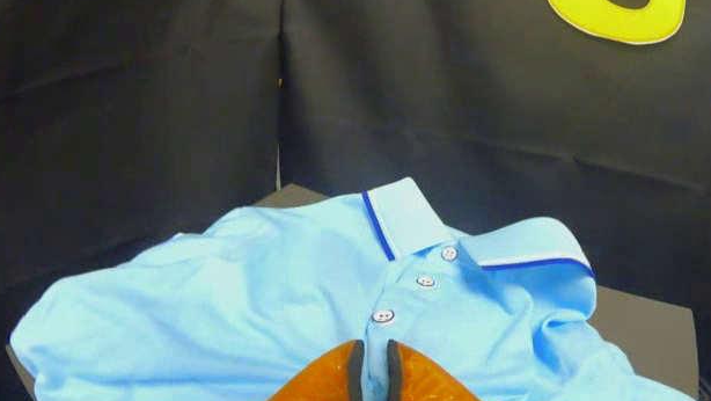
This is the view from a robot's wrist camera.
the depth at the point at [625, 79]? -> 20.3 in
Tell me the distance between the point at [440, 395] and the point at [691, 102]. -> 29.3 in
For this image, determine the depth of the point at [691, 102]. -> 17.8 in
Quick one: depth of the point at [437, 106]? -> 27.4 in
